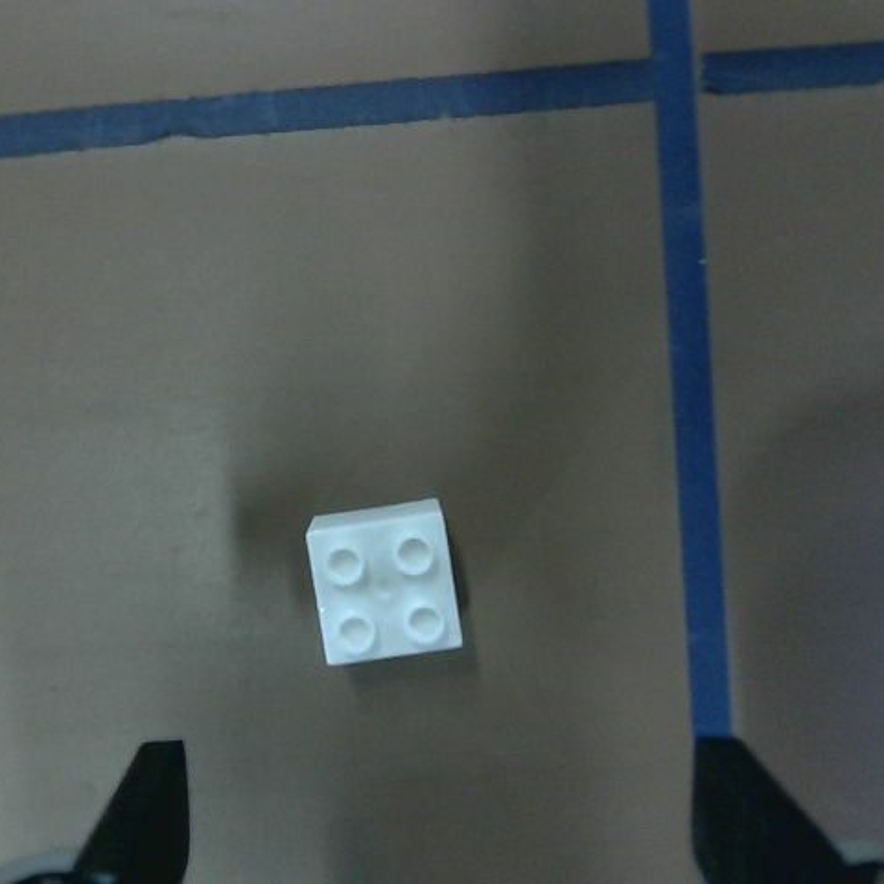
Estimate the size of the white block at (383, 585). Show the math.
True size: about 3.3 cm
Endpoints: (372, 509), (395, 657)
Size in the image = sqrt((395 - 372)^2 + (657 - 509)^2) = 150 px
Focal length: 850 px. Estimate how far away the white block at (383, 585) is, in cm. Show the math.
Distance from the camera = focal length * true size / size in the image = 850 * 3.3 / 150 = 18.7 cm
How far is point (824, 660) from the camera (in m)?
0.199
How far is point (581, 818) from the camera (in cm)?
20.3
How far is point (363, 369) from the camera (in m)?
0.193
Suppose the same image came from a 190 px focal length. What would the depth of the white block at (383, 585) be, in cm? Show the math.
Distance from the camera = focal length * true size / size in the image = 190 * 3.3 / 150 = 4.2 cm
